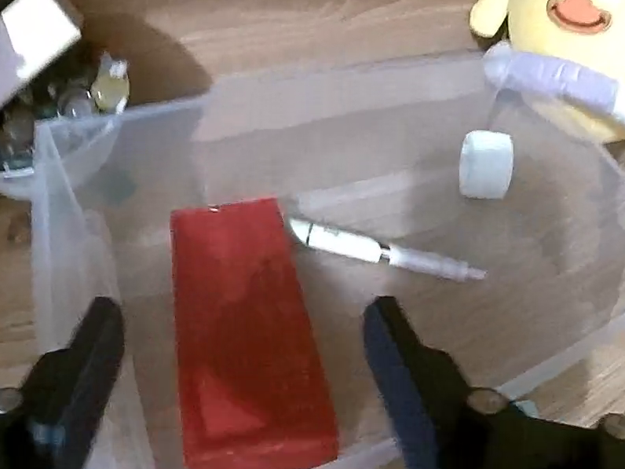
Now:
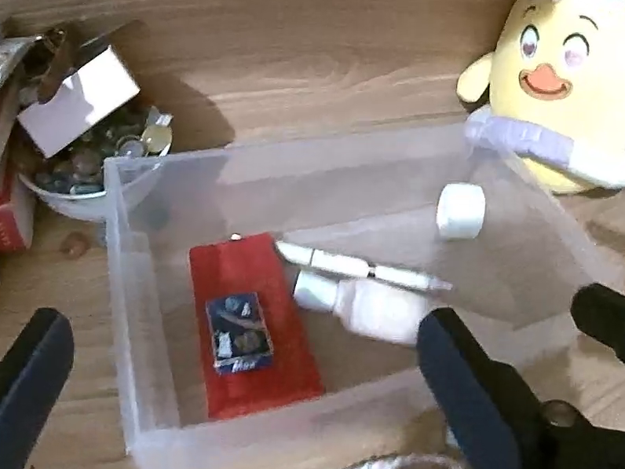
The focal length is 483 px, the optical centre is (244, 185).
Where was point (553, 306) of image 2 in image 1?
[603, 282]
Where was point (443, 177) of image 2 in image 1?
[463, 124]
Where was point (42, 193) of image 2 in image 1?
out of view
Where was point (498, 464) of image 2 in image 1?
on the gripper
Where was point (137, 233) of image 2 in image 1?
[89, 213]
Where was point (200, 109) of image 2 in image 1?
[167, 54]
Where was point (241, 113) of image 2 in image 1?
[217, 55]
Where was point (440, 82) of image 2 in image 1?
[453, 13]
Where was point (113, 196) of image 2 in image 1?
[44, 172]
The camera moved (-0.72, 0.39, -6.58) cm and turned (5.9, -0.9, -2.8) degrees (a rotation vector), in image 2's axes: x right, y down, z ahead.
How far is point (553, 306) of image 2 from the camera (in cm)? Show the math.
Match in image 1: (603, 282)
Lens distortion: too large to triangulate
Depth by eye ≈ 25.5 cm
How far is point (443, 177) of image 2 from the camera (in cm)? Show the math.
Match in image 1: (463, 124)
Lens distortion: too large to triangulate
Depth by eye ≈ 33.7 cm
